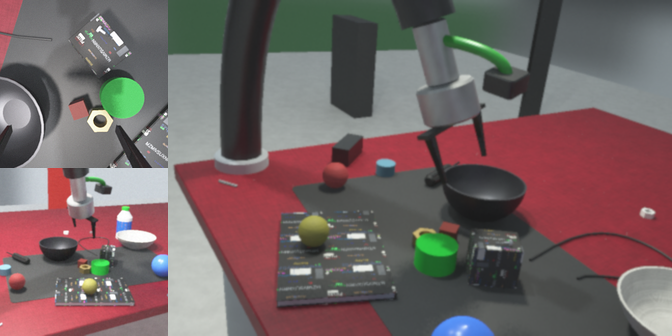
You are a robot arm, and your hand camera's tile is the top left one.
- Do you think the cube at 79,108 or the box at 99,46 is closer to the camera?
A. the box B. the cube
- A.
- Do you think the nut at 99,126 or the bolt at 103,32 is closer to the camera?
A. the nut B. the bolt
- B.
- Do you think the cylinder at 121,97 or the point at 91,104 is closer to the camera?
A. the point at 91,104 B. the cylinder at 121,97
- B.
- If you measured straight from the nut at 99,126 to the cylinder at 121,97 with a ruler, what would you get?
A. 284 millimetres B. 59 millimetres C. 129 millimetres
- B.
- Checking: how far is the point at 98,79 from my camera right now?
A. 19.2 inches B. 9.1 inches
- B.
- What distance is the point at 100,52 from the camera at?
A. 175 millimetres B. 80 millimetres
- A.
